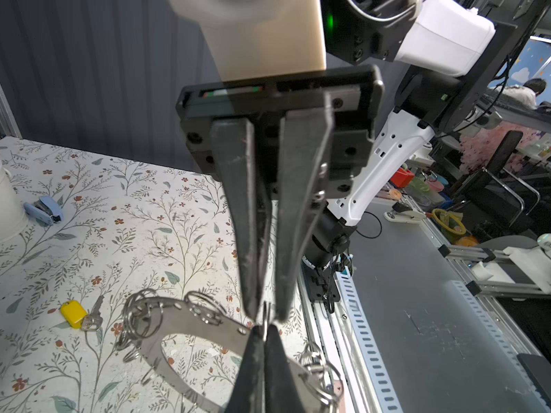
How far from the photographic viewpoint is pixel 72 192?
47.6 cm

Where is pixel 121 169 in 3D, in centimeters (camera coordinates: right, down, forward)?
(-39.4, -8.9, 57.0)

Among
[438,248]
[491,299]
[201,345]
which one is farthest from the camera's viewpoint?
[438,248]

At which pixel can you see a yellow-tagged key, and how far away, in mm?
(75, 314), 327 mm

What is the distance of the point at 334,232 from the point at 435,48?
0.941ft

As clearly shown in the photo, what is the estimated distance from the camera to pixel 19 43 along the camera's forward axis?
459mm

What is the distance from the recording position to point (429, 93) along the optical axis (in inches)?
13.97

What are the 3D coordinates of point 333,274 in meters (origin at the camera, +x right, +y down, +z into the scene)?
(0.133, 0.148, 0.546)

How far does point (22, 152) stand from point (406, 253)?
101.9cm

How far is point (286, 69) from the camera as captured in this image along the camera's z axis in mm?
109

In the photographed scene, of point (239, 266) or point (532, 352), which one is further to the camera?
point (532, 352)

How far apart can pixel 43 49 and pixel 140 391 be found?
659 millimetres

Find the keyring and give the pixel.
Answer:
(182, 322)

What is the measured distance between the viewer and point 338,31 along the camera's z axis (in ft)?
0.577

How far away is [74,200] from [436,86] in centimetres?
68.1

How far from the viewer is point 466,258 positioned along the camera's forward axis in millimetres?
765

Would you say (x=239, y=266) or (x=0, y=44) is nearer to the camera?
(x=239, y=266)

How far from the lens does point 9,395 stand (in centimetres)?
25.5

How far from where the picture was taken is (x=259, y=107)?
104mm
